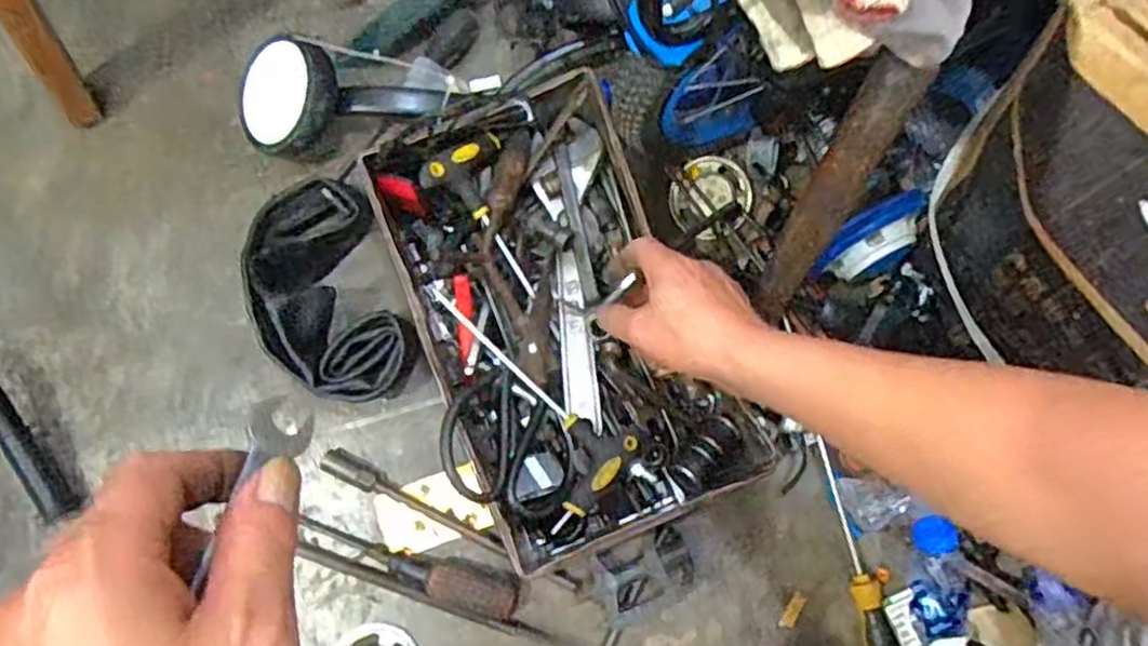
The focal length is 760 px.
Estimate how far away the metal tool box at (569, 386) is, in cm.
64.2
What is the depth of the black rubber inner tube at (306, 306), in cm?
66.6
